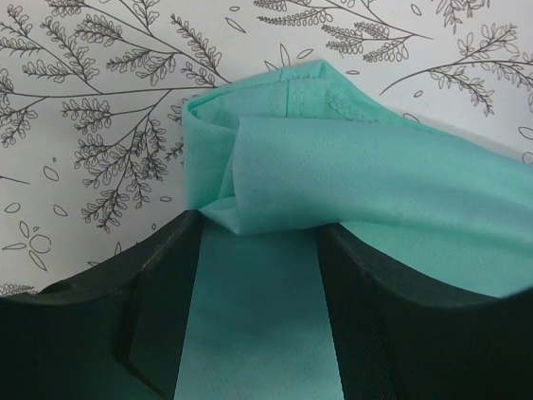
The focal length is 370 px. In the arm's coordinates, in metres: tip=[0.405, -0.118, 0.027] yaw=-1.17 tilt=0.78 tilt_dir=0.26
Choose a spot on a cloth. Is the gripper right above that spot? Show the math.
Cloth: pixel (292, 151)
Going straight down, the gripper lands at: (255, 220)
Offset right in the picture ≈ 0.013 m
Offset up in the picture ≈ 0.028 m
Picture right, in the arm's axes = (cos(yaw), sin(yaw)) = (cos(-1.17), sin(-1.17)) = (0.390, -0.921)
Picture up, in the arm's axes = (-sin(yaw), cos(yaw)) = (0.921, 0.390)
Move = offset right × picture right + offset up × picture up = 0.013 × (0.390, -0.921) + 0.028 × (0.921, 0.390) = (0.031, -0.001) m
Target = tip + move = (0.405, -0.118) + (0.031, -0.001) = (0.436, -0.119) m
Distance to move = √(0.031² + (-0.001)²) = 0.031 m
Lined up (within 0.02 m)? 0.031 ≥ 0.02, so no
